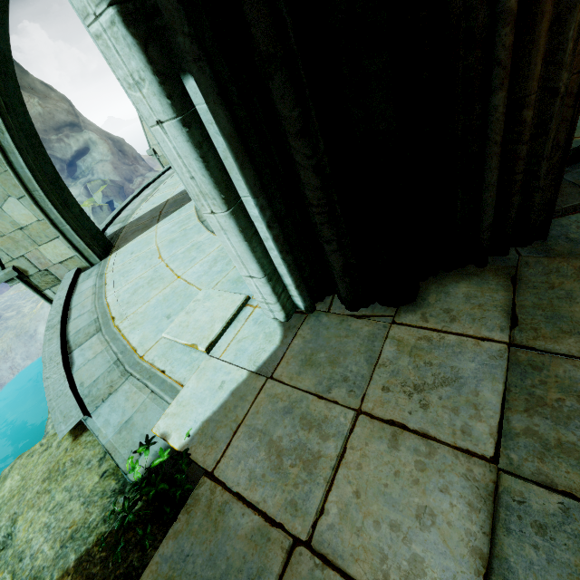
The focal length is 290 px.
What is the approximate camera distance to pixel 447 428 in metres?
1.74

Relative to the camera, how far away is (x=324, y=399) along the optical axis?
2.16 m

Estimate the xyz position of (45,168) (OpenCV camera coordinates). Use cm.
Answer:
(-428, -214, 508)

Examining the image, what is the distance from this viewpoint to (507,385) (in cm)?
181

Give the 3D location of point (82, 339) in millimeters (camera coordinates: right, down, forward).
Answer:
(-2905, 690, 4051)

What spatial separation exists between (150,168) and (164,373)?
51.0 m

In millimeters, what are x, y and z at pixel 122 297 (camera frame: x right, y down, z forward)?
(-2604, 120, 4516)

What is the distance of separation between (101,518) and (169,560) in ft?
2.62

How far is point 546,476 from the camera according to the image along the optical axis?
146 cm

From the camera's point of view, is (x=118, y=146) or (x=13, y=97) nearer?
(x=13, y=97)

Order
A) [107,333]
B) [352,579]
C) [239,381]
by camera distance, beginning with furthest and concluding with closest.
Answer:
[107,333] > [239,381] > [352,579]

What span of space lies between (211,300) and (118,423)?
1.52 metres

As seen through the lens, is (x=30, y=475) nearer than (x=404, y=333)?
No

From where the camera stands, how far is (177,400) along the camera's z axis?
104 inches

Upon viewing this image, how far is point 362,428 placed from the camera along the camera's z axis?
1.93m

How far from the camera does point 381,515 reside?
158cm

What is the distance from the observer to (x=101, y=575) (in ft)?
6.17

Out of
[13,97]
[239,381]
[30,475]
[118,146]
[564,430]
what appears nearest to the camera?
[564,430]

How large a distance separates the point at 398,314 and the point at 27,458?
157 inches

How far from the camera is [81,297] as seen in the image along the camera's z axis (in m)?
5.08

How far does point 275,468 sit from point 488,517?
118cm

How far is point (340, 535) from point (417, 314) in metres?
1.60

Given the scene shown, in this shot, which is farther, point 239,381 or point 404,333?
point 239,381
